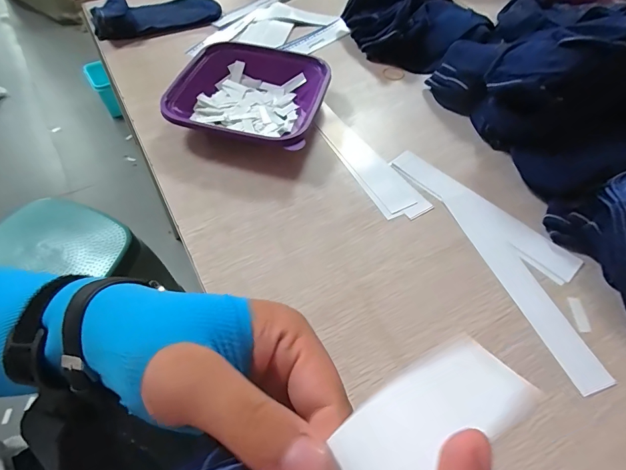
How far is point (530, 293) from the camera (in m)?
0.364
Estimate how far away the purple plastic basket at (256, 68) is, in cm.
48.4
